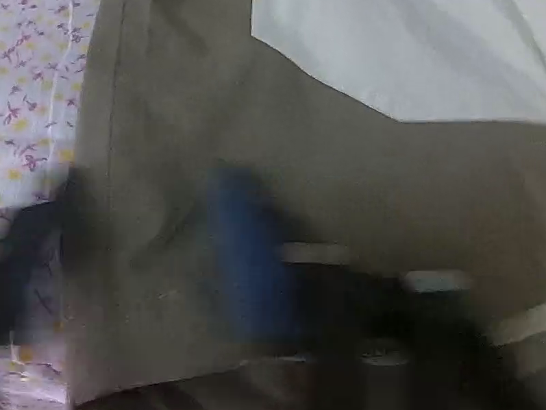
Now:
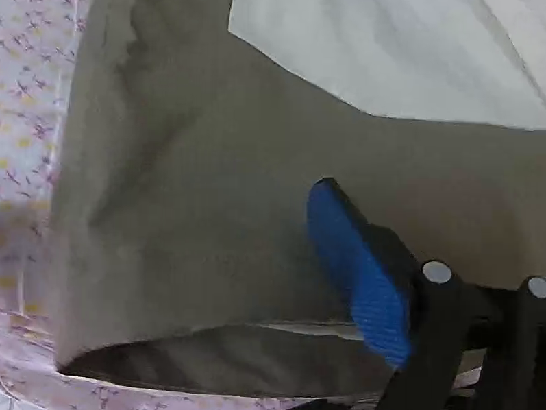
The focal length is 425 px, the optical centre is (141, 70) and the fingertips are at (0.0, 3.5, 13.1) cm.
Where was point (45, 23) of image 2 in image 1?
[38, 34]
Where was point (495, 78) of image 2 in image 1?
[514, 69]
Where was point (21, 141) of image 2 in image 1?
[11, 174]
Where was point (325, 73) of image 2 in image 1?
[350, 74]
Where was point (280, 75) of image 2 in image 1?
[305, 81]
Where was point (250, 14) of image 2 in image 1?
[271, 10]
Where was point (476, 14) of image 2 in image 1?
[492, 0]
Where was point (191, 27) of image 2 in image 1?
[207, 30]
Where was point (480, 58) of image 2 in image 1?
[498, 49]
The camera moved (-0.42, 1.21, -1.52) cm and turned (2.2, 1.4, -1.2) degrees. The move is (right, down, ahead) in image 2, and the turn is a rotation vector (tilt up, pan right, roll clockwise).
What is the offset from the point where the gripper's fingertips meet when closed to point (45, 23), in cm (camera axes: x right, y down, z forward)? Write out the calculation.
In image 1: (38, 34)
Lens distortion: small
With the camera's turn undone = (38, 34) rotated by (-2.2, -1.4, 1.2) degrees = (28, 48)
Disparity in y = 48 - 23 = 25 px
Pixels from centre = 48 - 70 = -22 px
Depth = (focal length · move down - pixels from centre · move ahead) / disparity = (425 · 1.21 - (-22) · (-1.52)) / 25 = (514.25 - 33.44) / 25 = 480.81 / 25 = 19.2 cm
Right of the camera ≈ -4.5 cm
Down from the camera ≈ -2.1 cm
Offset = (right, down, depth) - fingertips = (-4.5, -2.1, 19.2) - (0.0, 3.5, 13.1) = (-4.5, -5.6, 6.1) cm
Between the fingers? no
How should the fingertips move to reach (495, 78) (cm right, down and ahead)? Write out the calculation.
In image 1: (514, 69)
Lens distortion: too large to triangulate
Estimated depth ≈ 17.9 cm
Right of the camera ≈ 20.2 cm
Down from the camera ≈ 0.5 cm
Offset = (right, down, depth) - fingertips = (20.2, 0.5, 17.9) - (0.0, 3.5, 13.1) = (20.2, -3.0, 4.8) cm
Between the fingers? no
